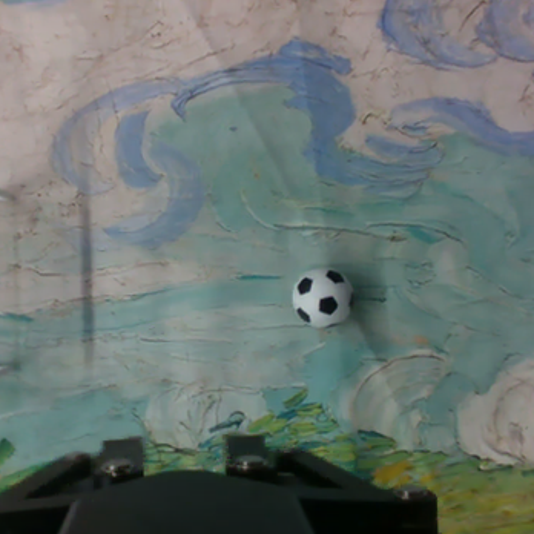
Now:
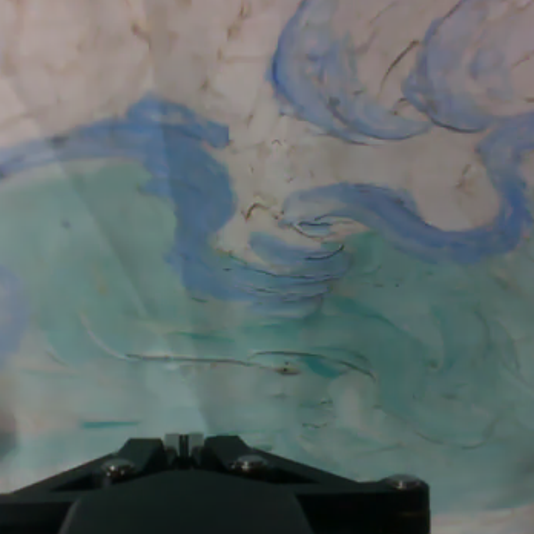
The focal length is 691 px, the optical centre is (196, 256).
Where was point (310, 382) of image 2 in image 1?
[414, 247]
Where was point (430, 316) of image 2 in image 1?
[506, 197]
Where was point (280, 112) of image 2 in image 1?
[387, 49]
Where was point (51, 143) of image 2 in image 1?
[226, 73]
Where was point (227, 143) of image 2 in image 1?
[349, 71]
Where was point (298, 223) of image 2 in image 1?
[401, 127]
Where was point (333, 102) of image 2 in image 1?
[426, 41]
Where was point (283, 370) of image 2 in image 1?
[392, 238]
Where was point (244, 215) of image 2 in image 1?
[361, 121]
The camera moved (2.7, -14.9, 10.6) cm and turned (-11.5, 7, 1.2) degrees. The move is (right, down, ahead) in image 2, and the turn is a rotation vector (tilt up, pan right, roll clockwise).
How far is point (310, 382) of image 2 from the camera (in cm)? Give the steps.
In image 1: (414, 247)
Lens distortion: small
Corrected for the turn = (414, 247) rotated by (11.5, -7, -1.2) degrees = (326, 105)
Disparity in y = 105 - 382 = -277 px
Pixels from centre = 105 - 256 = -151 px
Depth = (focal length · move down - pixels from centre · move ahead) / disparity = (691 · (-14.9) - (-151) · 10.6) / (-277) = (-10295.9 - (-1600.6)) / (-277) = -8695.3 / (-277) = 31.4 cm
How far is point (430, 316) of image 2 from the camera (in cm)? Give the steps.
In image 1: (506, 197)
Lens distortion: small
Corrected for the turn = (506, 197) rotated by (11.5, -7, -1.2) degrees = (416, 53)
Disparity in y = 53 - 316 = -263 px
Pixels from centre = 53 - 256 = -203 px
Depth = (focal length · move down - pixels from centre · move ahead) / disparity = (691 · (-14.9) - (-203) · 10.6) / (-263) = (-10295.9 - (-2151.8)) / (-263) = -8144.1 / (-263) = 31.0 cm
